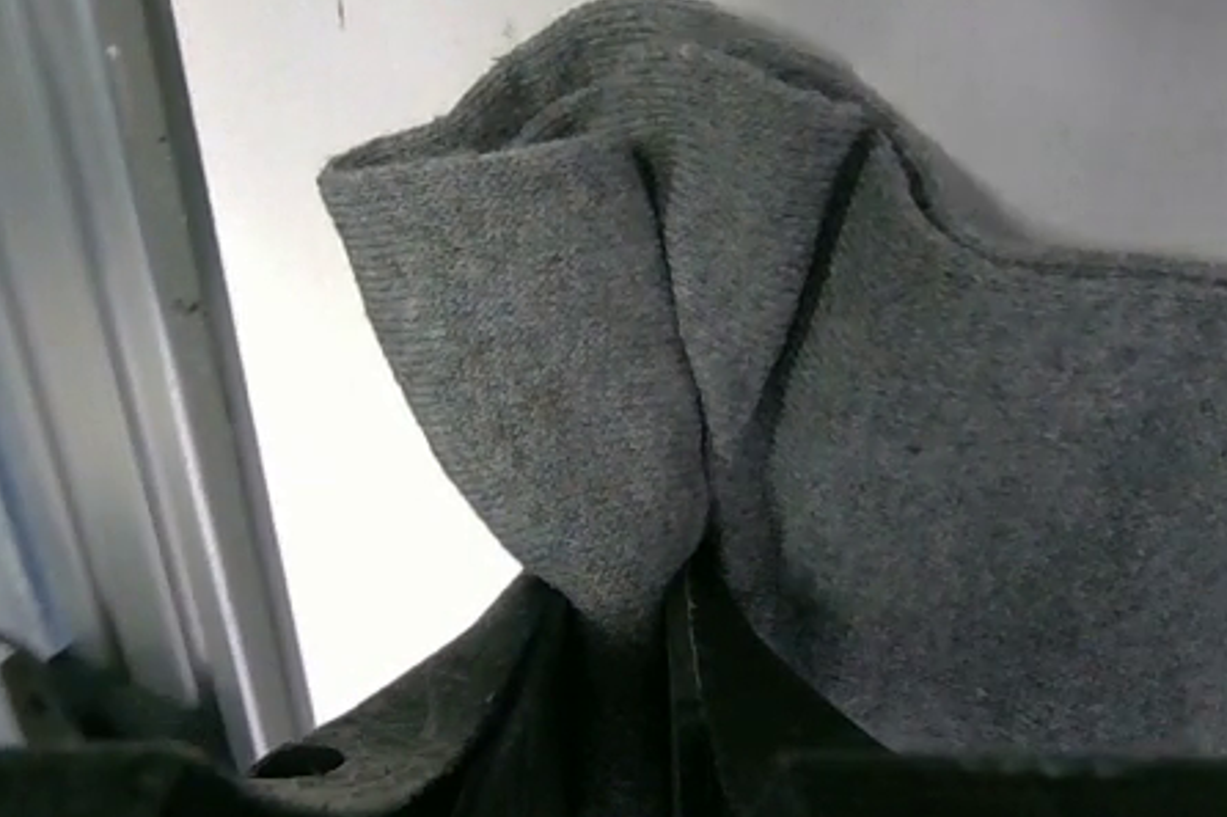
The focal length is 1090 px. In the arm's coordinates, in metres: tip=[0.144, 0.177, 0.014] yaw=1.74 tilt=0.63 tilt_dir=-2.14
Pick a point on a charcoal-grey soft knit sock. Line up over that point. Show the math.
Charcoal-grey soft knit sock: pixel (1038, 496)
Spot straight below the gripper: (641, 549)
Error right in the picture ≈ 0.051 m
Error up in the picture ≈ 0.024 m
Picture right, in the arm's axes = (cos(yaw), sin(yaw)) = (cos(1.74), sin(1.74)) = (-0.168, 0.986)
Picture up, in the arm's axes = (-sin(yaw), cos(yaw)) = (-0.986, -0.168)
Move = error right * picture right + error up * picture up = 0.051 * (-0.168, 0.986) + 0.024 * (-0.986, -0.168) = (-0.032, 0.046) m
Goal = tip + move = (0.144, 0.177) + (-0.032, 0.046) = (0.112, 0.223) m
Distance to move = sqrt((-0.032)^2 + 0.046^2) = 0.056 m
Lined up to begin with (within 0.02 m)? 0.056 >= 0.02, so no
